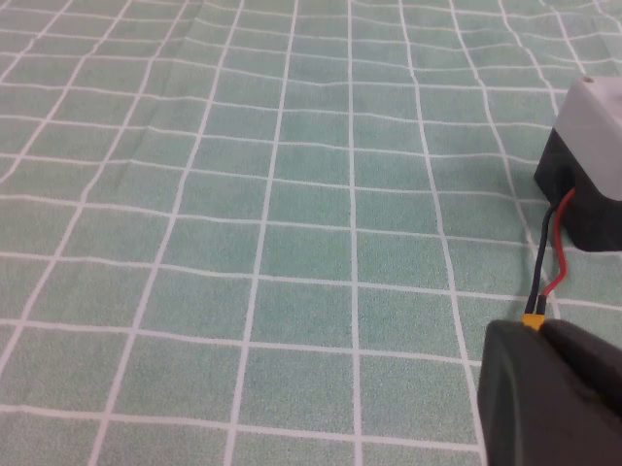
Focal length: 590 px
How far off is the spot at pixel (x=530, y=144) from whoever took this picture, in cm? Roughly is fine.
Roughly 38 centimetres.

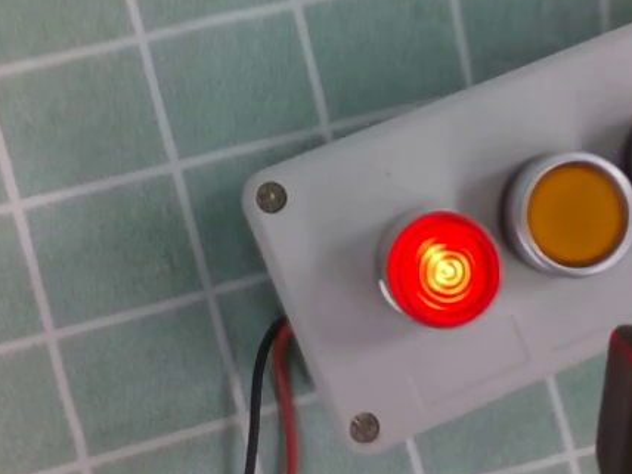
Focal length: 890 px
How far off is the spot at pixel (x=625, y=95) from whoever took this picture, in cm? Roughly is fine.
Roughly 21 centimetres.

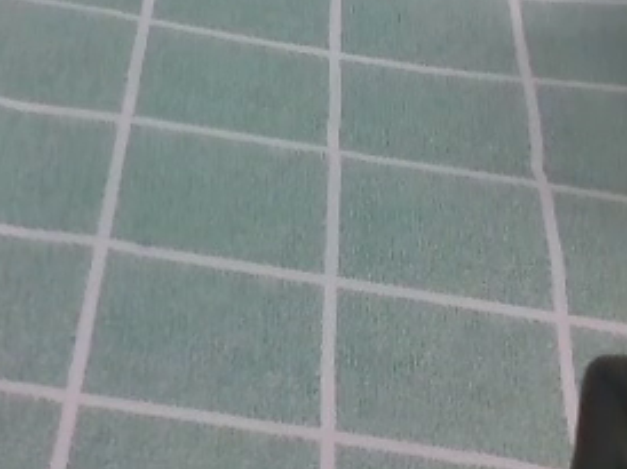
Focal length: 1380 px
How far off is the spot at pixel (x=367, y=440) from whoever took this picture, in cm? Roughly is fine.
Roughly 26 centimetres.

